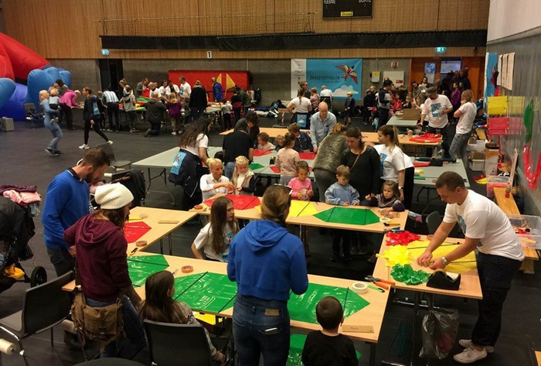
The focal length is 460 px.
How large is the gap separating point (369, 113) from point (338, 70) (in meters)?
2.30

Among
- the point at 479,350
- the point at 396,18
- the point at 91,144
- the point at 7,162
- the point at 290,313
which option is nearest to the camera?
the point at 290,313

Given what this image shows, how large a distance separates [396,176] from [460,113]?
4.30 metres

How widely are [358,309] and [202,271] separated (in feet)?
4.43

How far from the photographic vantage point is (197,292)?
3508 mm

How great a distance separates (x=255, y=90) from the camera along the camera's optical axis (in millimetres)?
19562

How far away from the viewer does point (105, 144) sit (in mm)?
8188

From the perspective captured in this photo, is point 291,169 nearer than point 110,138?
Yes

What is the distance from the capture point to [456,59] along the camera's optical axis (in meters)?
16.7

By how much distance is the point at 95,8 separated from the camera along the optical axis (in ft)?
67.4

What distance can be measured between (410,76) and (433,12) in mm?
2292

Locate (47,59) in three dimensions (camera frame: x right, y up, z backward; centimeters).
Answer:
(-1065, 591, -2219)

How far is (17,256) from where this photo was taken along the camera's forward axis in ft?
14.5

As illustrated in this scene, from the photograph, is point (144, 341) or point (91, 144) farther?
point (91, 144)

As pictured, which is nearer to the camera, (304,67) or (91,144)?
(91,144)

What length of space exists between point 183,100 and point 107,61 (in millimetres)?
7898

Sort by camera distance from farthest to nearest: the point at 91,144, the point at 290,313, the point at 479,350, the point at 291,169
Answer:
the point at 91,144, the point at 291,169, the point at 479,350, the point at 290,313

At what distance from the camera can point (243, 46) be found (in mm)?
18406

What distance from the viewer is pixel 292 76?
18812 millimetres

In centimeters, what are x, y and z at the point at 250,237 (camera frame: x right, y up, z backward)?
(-11, -30, -261)

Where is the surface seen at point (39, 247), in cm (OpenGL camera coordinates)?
(-307, -86, -619)

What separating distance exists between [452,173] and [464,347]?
1.61 meters

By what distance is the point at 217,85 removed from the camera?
1736 centimetres
